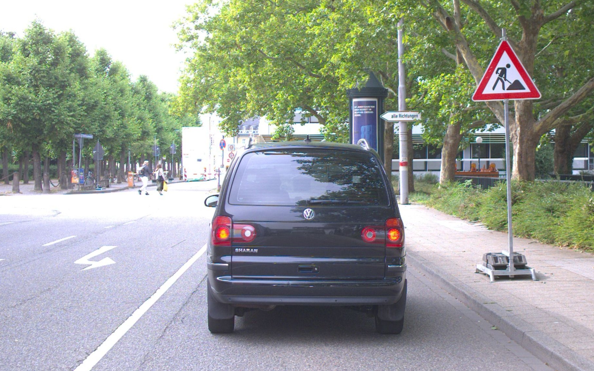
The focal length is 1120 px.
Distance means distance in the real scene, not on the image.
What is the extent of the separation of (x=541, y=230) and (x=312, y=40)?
84.0 feet

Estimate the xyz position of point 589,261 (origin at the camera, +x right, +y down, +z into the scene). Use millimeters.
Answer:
(4174, 1080, 15950)

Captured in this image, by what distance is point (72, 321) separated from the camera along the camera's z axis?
423 inches

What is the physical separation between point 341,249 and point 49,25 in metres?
57.6

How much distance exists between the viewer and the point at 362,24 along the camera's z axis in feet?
131

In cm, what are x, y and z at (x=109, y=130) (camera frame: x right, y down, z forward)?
(-1292, -373, 7674)

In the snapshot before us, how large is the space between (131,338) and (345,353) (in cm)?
192

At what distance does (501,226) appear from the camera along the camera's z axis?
23.6m

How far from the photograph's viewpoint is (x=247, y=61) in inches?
1818

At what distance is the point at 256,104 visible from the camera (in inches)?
2529

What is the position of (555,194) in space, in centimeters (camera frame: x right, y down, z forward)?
(517, 17, 2235)

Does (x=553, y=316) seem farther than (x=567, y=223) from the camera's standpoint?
No

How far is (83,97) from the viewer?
213ft

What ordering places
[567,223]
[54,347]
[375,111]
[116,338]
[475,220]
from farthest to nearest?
[375,111]
[475,220]
[567,223]
[116,338]
[54,347]

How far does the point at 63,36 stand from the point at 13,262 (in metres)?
48.6

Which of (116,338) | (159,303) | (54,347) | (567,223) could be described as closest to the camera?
(54,347)

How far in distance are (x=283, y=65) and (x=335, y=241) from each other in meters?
38.6

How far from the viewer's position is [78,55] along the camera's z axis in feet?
213

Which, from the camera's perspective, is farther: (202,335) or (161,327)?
(161,327)

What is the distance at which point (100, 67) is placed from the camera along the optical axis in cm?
7145

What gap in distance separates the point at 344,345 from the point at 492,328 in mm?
1920

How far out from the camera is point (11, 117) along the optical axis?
202ft

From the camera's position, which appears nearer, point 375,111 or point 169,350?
point 169,350
